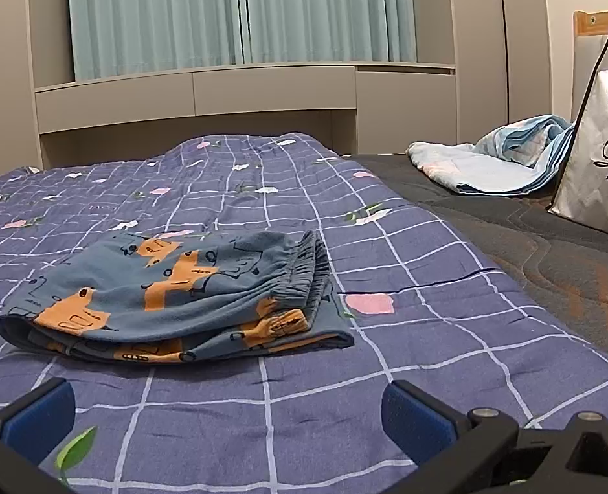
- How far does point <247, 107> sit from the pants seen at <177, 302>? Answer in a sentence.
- The segment joining the pants seen at <177, 302> and point <247, 107> has a length of 66.5 in.
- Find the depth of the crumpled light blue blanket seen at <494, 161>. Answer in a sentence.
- Along the camera's viewing axis, the crumpled light blue blanket seen at <494, 161> is 43.5 in out.
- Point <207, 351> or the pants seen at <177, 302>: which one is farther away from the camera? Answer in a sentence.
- Between point <207, 351> and the pants seen at <177, 302>, the greater distance from the camera belongs to the pants seen at <177, 302>.
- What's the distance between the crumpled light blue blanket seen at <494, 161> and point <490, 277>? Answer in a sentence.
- The straight-line distance between the crumpled light blue blanket seen at <494, 161> and point <490, 277> is 31.5 in.
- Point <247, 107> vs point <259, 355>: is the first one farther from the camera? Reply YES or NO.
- YES
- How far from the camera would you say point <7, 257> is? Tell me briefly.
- Point <7, 257> is at a depth of 21.2 in.
